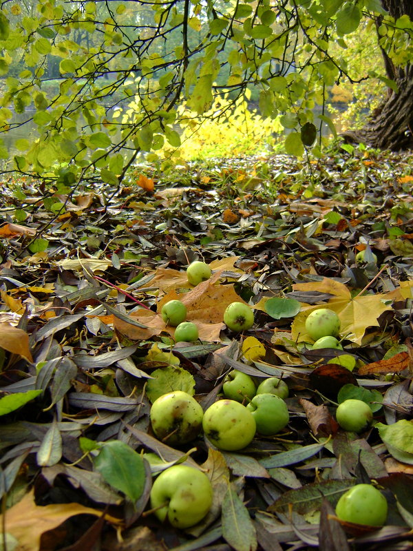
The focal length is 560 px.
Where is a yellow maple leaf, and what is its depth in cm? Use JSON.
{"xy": [343, 308], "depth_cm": 69.5}
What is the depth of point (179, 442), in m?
0.475
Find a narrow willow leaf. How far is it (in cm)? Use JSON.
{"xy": [291, 456], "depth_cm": 47.8}
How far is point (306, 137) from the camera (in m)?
0.683
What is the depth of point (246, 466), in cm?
46.1
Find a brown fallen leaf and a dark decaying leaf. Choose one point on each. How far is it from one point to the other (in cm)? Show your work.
Brown fallen leaf: at (319, 419), depth ≈ 50.8 cm
Dark decaying leaf: at (311, 496), depth ≈ 43.4 cm
Gap in the image plane ≈ 4.7 cm
Depth gap = 50.8 - 43.4 = 7.4 cm
Total distance = √(gap in the image plane² + depth gap²) = √(4.7² + 7.4²) = 8.8 cm
